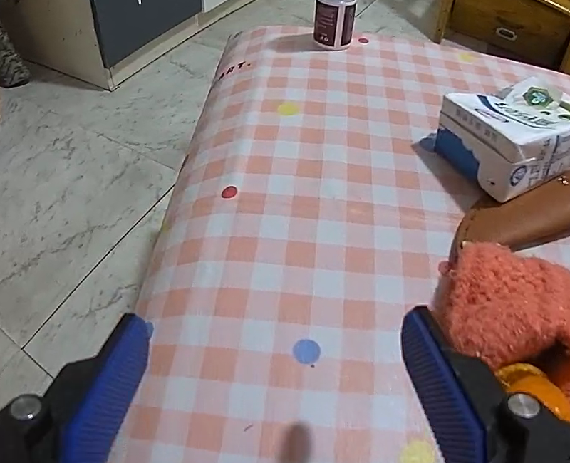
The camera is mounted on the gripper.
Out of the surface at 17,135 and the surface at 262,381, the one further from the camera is the surface at 17,135.
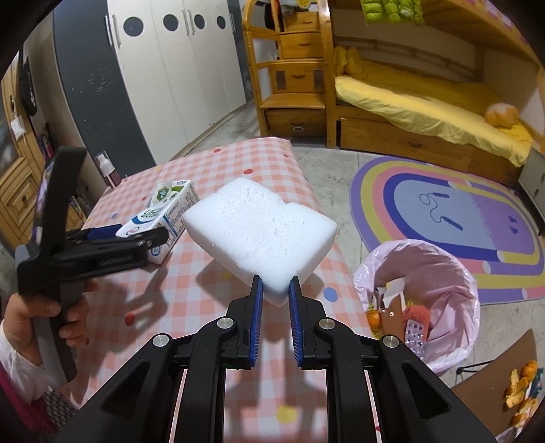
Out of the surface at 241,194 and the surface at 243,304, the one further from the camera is the surface at 241,194.
